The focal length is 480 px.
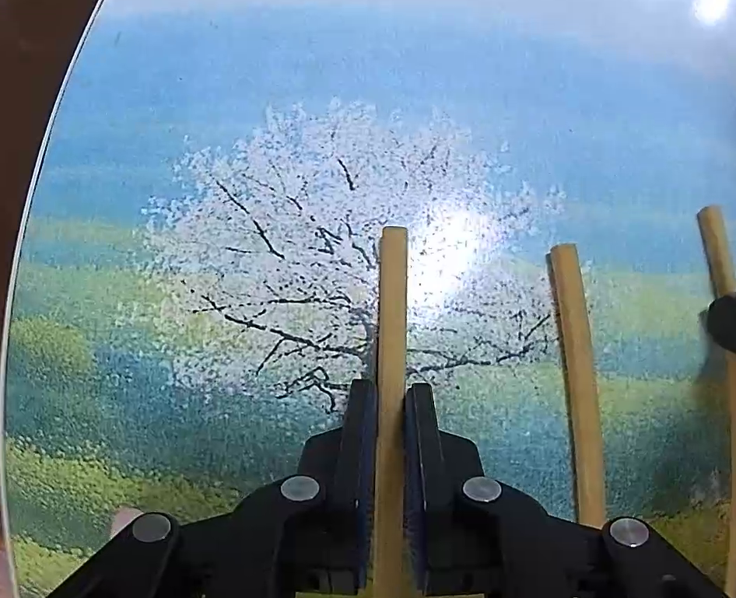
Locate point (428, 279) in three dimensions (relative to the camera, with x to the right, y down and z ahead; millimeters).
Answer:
(17, -6, 137)

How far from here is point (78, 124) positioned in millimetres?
145

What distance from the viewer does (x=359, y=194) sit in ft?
0.464

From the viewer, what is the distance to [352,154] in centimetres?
14.4

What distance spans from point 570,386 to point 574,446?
0.018 metres

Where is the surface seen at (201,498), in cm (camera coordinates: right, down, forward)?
(-4.8, 5.8, 12.4)

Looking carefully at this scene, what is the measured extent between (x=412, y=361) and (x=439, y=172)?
0.059 metres

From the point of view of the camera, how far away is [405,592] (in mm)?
120

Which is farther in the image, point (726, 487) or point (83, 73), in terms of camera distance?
point (83, 73)

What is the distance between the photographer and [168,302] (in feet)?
0.440

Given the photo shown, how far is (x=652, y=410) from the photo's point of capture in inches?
5.11

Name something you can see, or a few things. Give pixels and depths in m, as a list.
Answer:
- table (301,67): 0.150 m

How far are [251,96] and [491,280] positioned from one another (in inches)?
3.89

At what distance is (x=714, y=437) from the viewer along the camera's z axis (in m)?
0.128

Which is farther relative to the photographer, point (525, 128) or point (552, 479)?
point (525, 128)

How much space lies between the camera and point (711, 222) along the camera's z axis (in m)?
0.141

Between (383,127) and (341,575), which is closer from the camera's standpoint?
(341,575)

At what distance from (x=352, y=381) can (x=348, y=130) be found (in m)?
0.078
